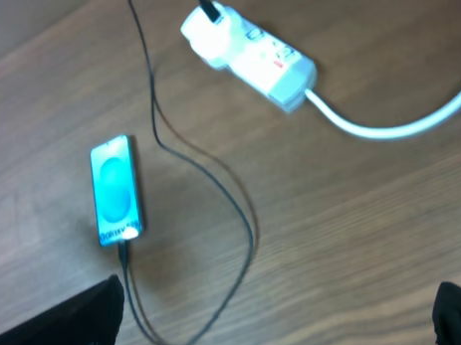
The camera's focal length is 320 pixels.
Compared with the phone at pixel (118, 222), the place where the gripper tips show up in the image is lower.
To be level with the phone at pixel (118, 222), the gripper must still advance 11.3 inches.
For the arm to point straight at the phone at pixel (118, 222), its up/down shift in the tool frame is 6.2 inches down.
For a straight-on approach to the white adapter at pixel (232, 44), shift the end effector 2.4 inches to the left and 2.2 inches up.
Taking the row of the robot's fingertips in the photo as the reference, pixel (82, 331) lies below it.
